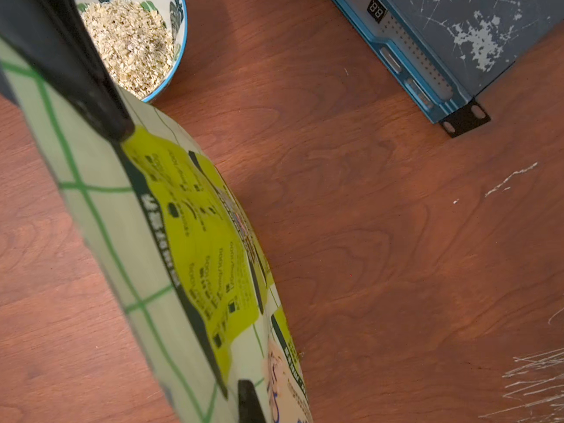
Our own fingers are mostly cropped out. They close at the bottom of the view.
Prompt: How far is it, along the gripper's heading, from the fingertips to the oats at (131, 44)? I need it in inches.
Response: 8.5 inches

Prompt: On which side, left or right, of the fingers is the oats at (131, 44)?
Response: left

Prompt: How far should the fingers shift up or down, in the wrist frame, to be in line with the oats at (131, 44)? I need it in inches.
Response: 4.3 inches up

